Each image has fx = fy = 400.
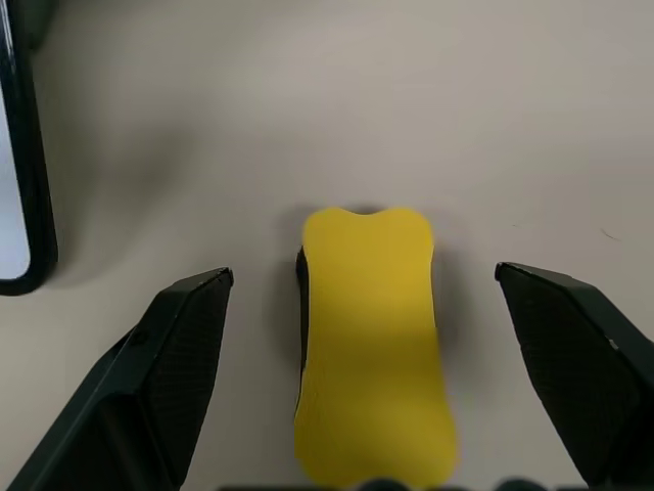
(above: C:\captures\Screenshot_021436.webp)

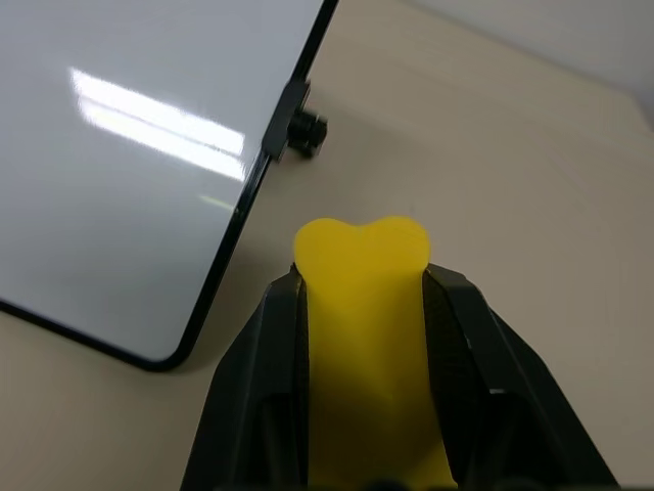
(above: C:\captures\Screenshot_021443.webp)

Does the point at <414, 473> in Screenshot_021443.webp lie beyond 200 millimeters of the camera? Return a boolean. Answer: False
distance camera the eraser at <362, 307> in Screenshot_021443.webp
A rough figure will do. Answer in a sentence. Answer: I'd estimate 88 millimeters.
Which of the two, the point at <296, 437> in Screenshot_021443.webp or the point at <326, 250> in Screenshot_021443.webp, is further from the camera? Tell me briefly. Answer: The point at <326, 250> in Screenshot_021443.webp, by depth.
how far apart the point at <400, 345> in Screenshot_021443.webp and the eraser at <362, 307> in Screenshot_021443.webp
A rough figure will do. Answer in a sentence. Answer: It comes to 12 millimeters.
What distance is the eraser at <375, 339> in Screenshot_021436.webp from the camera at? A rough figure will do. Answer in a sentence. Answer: It's 100 millimeters away.
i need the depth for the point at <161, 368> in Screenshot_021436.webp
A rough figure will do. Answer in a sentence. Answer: I'd say 64 millimeters.
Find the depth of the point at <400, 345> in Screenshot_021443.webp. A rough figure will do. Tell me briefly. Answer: Roughly 88 millimeters from the viewpoint.
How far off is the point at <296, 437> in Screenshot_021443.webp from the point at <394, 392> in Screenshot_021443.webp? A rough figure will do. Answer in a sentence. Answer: I'd say 30 millimeters.
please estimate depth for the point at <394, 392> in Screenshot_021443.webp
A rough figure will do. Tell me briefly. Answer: Looks like 86 millimeters.
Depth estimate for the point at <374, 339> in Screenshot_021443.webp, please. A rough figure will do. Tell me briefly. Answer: Depth: 88 millimeters.
